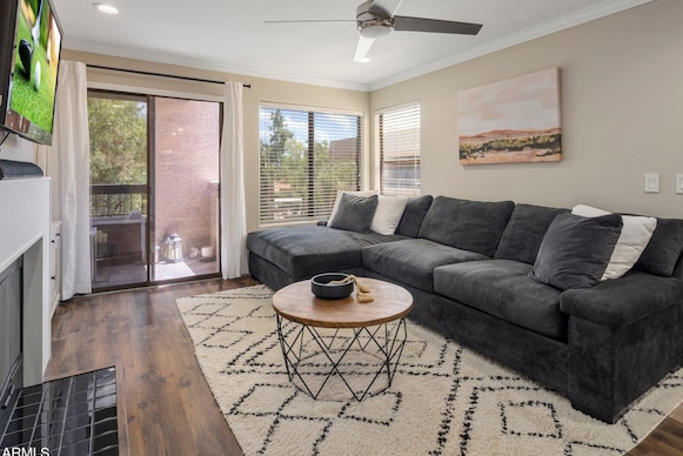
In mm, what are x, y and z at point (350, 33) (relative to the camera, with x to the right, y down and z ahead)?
(81, -1691, 3521)

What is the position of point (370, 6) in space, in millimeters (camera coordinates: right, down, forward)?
(159, -1205, 2202)

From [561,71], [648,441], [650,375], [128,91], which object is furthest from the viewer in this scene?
[128,91]

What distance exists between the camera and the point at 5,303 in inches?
74.6

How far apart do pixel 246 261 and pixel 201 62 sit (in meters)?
2.23

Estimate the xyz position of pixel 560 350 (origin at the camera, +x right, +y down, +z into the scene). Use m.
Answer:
(1.12, 0.63, 2.08)

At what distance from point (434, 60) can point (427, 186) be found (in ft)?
4.47

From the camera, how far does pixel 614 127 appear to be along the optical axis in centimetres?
293

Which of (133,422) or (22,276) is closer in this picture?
(133,422)

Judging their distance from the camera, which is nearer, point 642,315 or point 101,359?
point 642,315

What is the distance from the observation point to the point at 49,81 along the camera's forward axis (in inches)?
89.0

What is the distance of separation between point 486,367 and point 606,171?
1.74 metres

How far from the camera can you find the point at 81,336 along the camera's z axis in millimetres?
2999

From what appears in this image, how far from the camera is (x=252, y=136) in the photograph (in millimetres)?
4752

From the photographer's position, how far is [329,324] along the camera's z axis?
193 centimetres

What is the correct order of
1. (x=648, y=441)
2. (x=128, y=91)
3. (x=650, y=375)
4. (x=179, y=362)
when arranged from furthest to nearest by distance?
1. (x=128, y=91)
2. (x=179, y=362)
3. (x=650, y=375)
4. (x=648, y=441)

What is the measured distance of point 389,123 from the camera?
5338 millimetres

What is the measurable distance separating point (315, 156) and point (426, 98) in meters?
1.57

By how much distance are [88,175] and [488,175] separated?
3.83m

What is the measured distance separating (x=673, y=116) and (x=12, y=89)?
3.54m

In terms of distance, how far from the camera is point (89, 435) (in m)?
1.70

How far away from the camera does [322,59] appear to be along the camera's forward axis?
4.30 metres

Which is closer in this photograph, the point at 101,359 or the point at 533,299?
the point at 533,299
